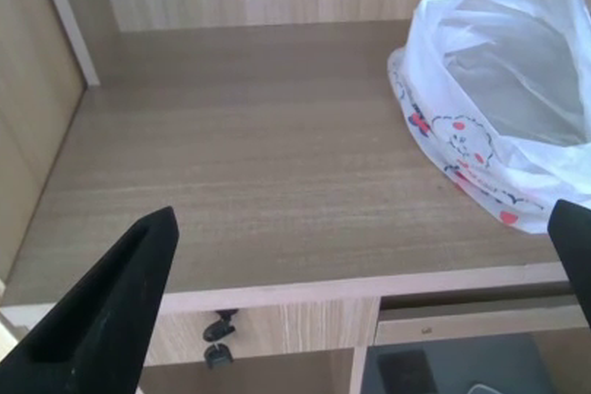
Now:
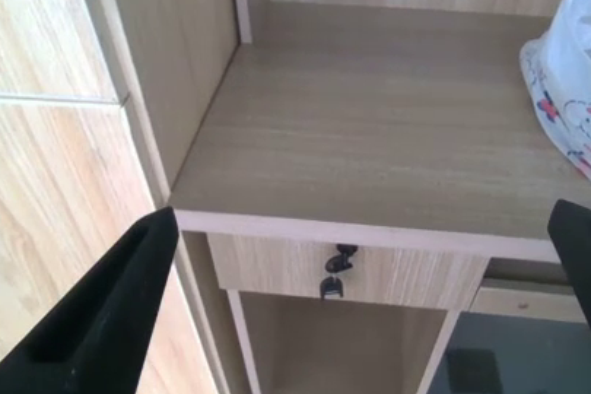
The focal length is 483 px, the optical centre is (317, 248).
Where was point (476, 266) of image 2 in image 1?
[369, 305]
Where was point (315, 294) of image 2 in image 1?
[204, 360]
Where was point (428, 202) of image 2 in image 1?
[303, 248]
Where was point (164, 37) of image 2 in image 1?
out of view
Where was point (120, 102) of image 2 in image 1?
out of view
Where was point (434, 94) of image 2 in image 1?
[303, 119]
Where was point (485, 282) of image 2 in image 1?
[383, 315]
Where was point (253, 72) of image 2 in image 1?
[102, 119]
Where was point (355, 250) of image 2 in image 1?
[235, 313]
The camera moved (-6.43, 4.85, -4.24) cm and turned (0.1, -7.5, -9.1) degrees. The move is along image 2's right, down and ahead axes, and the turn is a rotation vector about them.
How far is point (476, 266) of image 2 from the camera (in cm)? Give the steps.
Same point in image 1: (369, 305)
Lens distortion: small
With the camera's turn undone = (369, 305) rotated by (-0.1, 7.5, 9.1) degrees = (424, 320)
Disparity in y = 320 - 266 = 54 px
Pixels from centre = 320 - 248 = 72 px
Depth = (focal length · move down - pixels from centre · move ahead) / disparity = (483 · 4.85 - 72 · (-4.24)) / 54 = (2342.55 - (-305.28)) / 54 = 2647.83 / 54 = 49.0 cm
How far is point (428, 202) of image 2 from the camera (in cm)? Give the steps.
Same point in image 1: (303, 248)
Lens distortion: small
With the camera's turn undone = (303, 248) rotated by (-0.1, 7.5, 9.1) degrees = (366, 252)
Disparity in x = 366 - 428 = -62 px
Pixels from centre = 366 - 317 = 49 px
Depth = (focal length · move right - pixels from centre · move ahead) / disparity = (483 · (-6.43) - 49 · (-4.24)) / (-62) = (-3105.69 - (-207.76)) / (-62) = -2897.93 / (-62) = 46.7 cm
